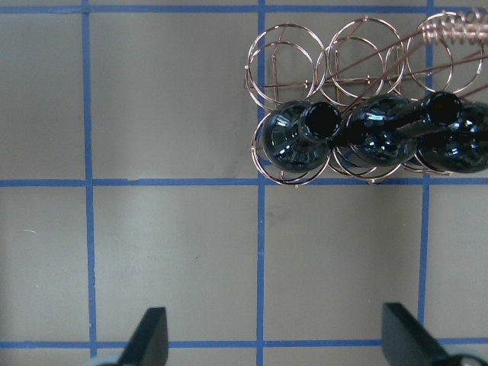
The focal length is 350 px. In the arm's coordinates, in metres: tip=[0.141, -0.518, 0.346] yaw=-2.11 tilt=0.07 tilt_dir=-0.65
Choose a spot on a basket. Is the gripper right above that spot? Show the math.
Basket: at (286, 52)
Where the gripper would land: (253, 219)
Error right in the picture ≈ 0.049 m
Error up in the picture ≈ 0.233 m
Picture right, in the arm's axes = (cos(yaw), sin(yaw)) = (cos(-2.11), sin(-2.11)) = (-0.513, -0.858)
Picture up, in the arm's axes = (-sin(yaw), cos(yaw)) = (0.858, -0.513)
Move = error right * picture right + error up * picture up = 0.049 * (-0.513, -0.858) + 0.233 * (0.858, -0.513) = (0.175, -0.162) m
Target = tip + move = (0.141, -0.518) + (0.175, -0.162) = (0.316, -0.680) m
Distance to move = sqrt(0.175^2 + (-0.162)^2) = 0.238 m
Lined up (within 0.02 m)? 0.238 >= 0.02, so no
